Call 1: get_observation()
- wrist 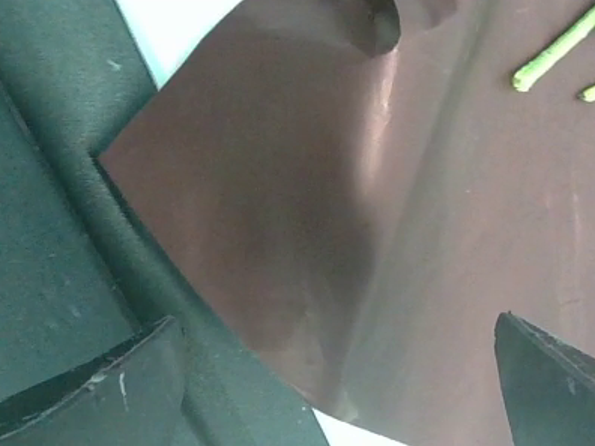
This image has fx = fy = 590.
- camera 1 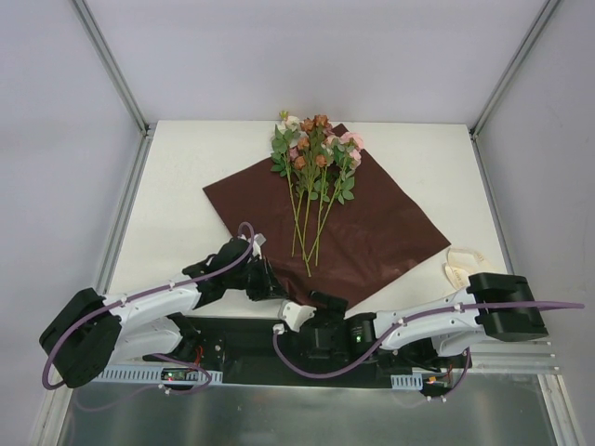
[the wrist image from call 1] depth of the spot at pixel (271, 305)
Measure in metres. 0.184 m
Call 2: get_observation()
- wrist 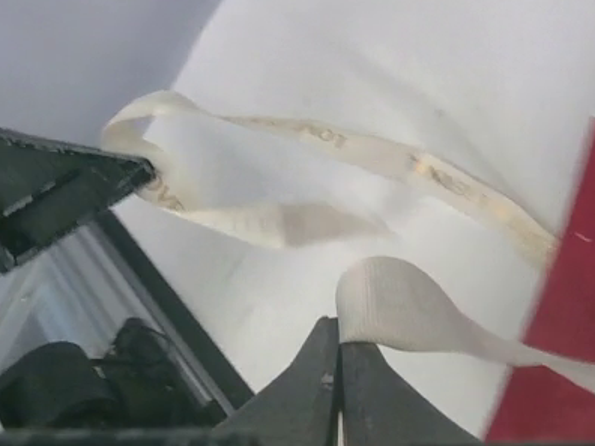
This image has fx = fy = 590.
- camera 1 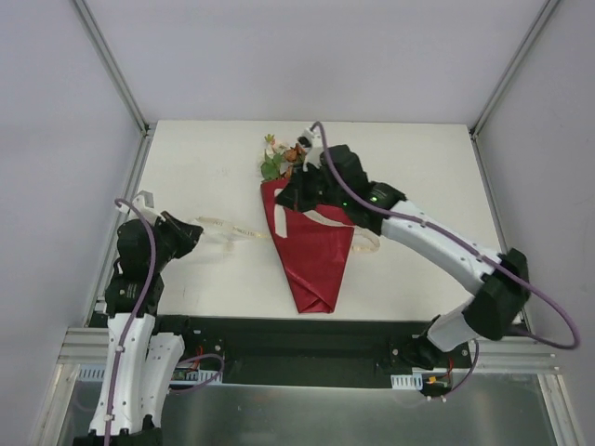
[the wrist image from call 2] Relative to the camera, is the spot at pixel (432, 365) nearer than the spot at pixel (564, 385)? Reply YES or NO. NO
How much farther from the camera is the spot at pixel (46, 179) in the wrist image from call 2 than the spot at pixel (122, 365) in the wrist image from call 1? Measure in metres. 0.182 m
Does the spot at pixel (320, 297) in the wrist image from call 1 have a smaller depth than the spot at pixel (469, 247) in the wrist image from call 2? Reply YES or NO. YES
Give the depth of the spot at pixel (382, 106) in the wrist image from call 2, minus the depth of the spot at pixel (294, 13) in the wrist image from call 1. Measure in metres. 0.295 m
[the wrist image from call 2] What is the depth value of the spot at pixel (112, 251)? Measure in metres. 0.633 m
